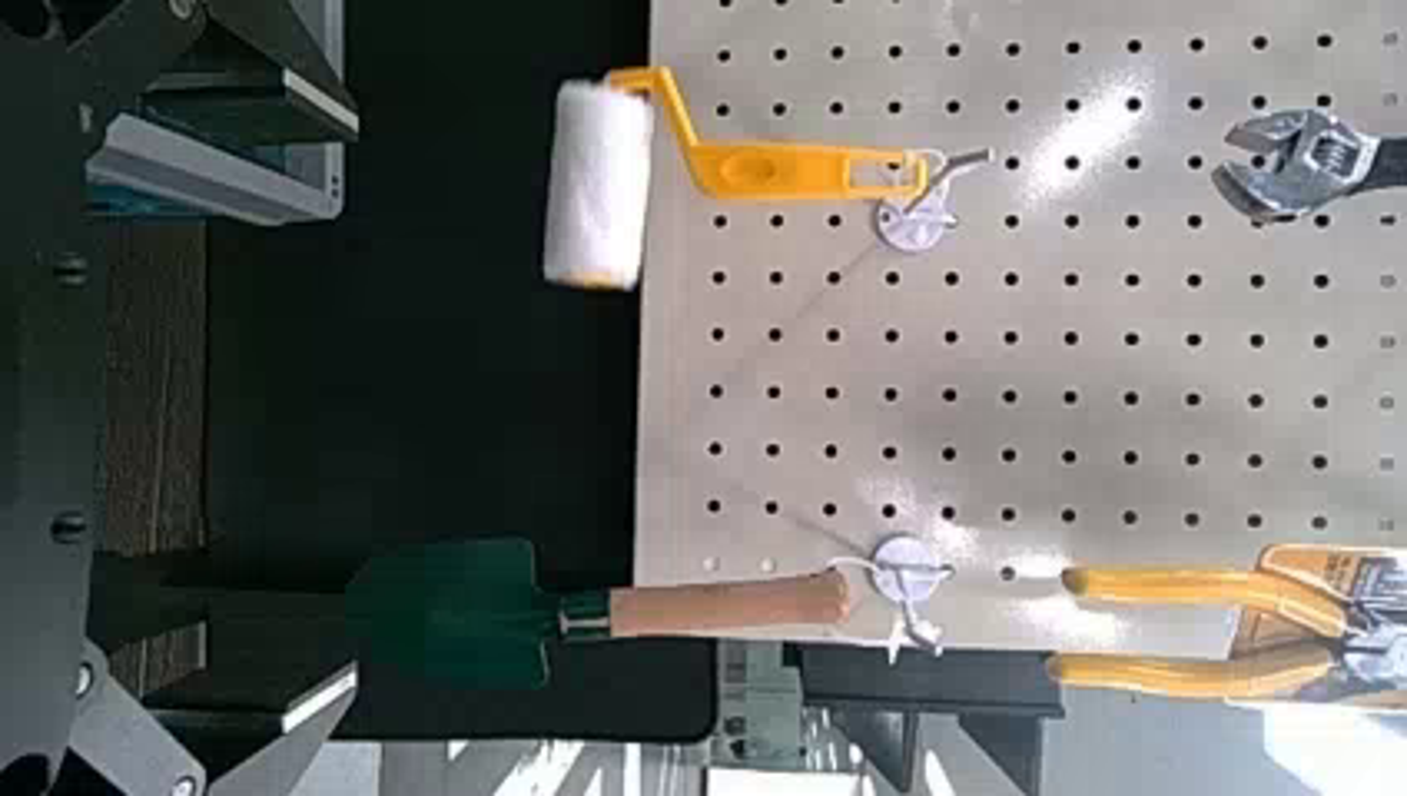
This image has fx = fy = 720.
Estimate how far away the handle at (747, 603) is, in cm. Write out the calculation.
True span ≈ 8.9 cm
Edges: (610, 615), (848, 595)
Apparent span = √((848 − 610)² + (615 − 595)²) = 239 px
Depth = focal length × true span ÷ apparent span = 720 × 8.9 ÷ 239 = 26.8 cm
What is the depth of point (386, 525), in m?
0.395
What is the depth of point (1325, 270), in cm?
33.9
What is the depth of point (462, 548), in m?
0.281
